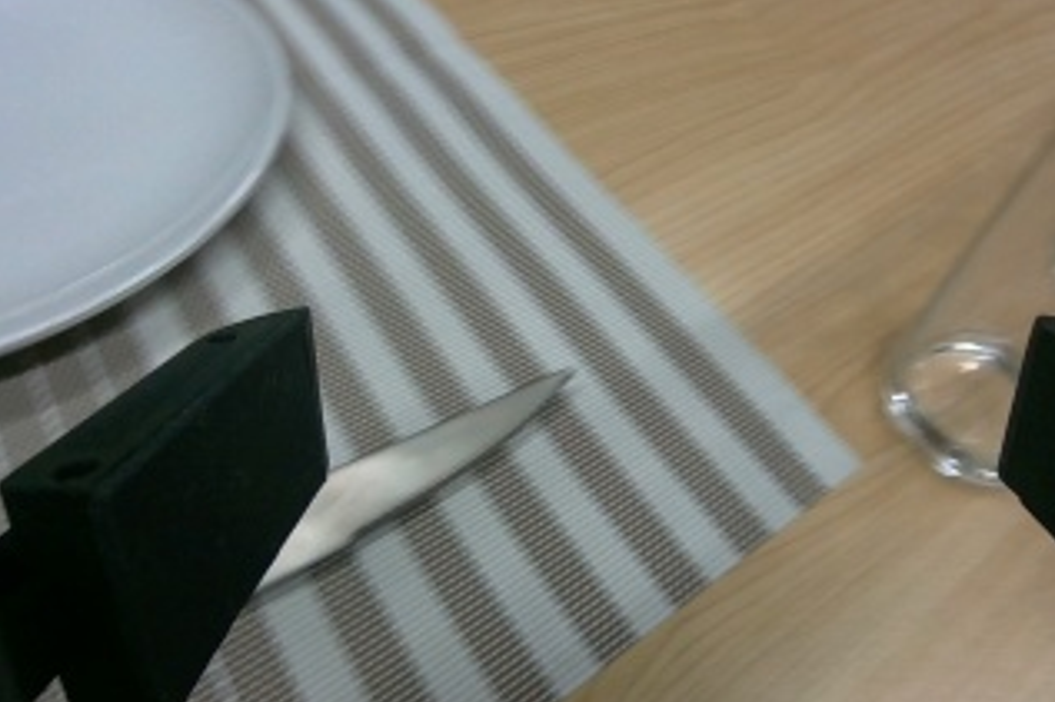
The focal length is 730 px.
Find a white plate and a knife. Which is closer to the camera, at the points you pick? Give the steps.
White plate: at (94, 91), depth: about 24.9 cm
Knife: at (381, 480), depth: about 18.0 cm
Depths: 18.0 < 24.9
Closer to the camera: knife
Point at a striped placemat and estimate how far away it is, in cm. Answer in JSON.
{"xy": [430, 224], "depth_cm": 24.0}
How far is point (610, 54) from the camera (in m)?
0.313
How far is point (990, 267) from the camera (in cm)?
17.3
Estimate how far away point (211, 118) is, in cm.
24.4
